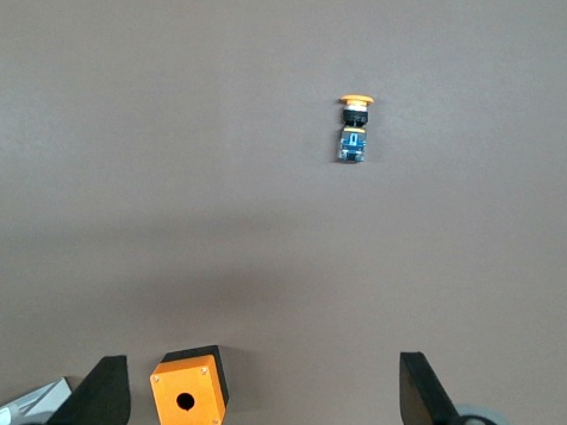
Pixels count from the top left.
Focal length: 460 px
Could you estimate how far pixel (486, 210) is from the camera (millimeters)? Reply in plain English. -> Judging by eye, pixel (486, 210) is 570 mm from the camera.
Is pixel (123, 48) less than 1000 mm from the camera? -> yes
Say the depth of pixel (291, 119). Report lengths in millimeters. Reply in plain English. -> Pixel (291, 119) appears at a camera distance of 569 mm.
